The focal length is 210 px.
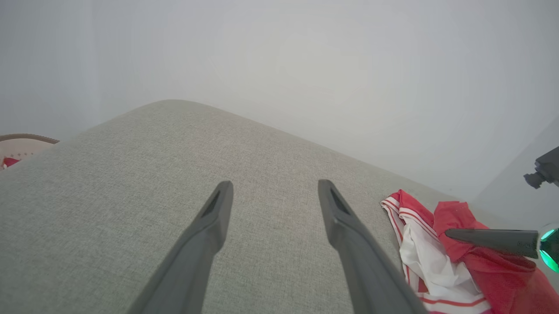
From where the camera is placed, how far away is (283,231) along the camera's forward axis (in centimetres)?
24.6

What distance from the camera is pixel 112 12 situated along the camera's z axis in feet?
1.877

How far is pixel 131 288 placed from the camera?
16.9cm

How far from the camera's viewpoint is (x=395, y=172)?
70.8 centimetres

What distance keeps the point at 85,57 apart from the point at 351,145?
86.0 centimetres

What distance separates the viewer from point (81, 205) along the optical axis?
0.668 ft

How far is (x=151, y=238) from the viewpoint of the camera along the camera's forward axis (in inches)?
7.91

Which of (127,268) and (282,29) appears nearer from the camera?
(127,268)

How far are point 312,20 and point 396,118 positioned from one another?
35.9 cm

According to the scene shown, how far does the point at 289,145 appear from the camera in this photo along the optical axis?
0.407 m

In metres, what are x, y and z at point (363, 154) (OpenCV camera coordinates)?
(0.273, 0.010, 0.690)

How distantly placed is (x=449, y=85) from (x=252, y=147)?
56.5 centimetres

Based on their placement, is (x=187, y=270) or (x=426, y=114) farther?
(x=426, y=114)

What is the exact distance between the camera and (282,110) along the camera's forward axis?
65.1 cm

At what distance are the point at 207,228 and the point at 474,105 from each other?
0.778 metres

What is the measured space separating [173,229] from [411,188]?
397 mm

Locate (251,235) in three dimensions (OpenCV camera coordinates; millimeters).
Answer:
(-29, 92, 232)

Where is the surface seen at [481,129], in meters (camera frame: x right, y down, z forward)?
(0.598, -0.063, 0.608)

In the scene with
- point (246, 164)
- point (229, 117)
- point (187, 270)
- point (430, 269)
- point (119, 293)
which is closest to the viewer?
point (187, 270)

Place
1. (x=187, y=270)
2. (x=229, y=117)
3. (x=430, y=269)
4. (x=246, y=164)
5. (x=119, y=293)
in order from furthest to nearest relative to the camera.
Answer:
(x=229, y=117), (x=246, y=164), (x=430, y=269), (x=119, y=293), (x=187, y=270)

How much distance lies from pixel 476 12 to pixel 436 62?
126 millimetres

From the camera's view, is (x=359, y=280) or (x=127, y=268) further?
(x=127, y=268)

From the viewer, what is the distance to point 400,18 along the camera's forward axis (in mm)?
493
